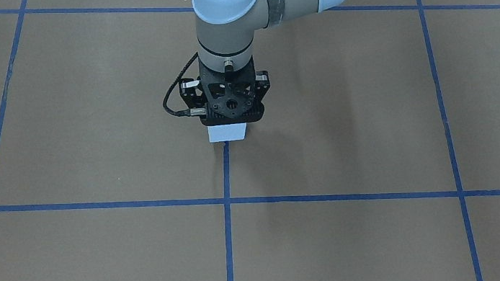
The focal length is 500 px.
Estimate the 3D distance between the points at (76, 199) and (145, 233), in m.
0.129
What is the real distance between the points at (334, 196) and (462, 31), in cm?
45.4
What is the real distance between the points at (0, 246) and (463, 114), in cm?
82.9
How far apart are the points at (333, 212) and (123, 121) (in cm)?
39.9
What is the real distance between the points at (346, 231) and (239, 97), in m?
0.313
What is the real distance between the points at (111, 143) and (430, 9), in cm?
68.5
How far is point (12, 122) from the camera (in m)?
0.877
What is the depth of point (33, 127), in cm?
87.5
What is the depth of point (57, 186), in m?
0.831
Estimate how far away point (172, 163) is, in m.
0.855
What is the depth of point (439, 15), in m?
1.020
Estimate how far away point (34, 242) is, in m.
0.792
